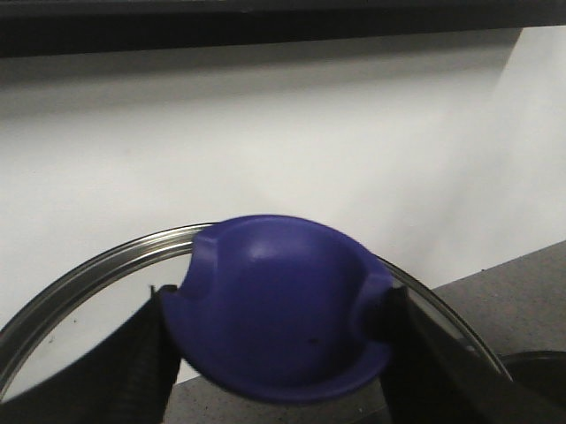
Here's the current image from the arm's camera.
Measured from the camera, pixel (63,305) is 0.16 m away.
Comparing pixel (432,306) and pixel (27,176), the more distant object is pixel (27,176).
Pixel (325,71) sits 0.33 m from the camera.
Ranking pixel (163,244) and pixel (22,163) by depth, the farther comes out as pixel (22,163).
The photo places pixel (57,130) at a depth of 0.26 m.
A string stretched from pixel (63,305) to pixel (432,306) would measure 0.14 m.
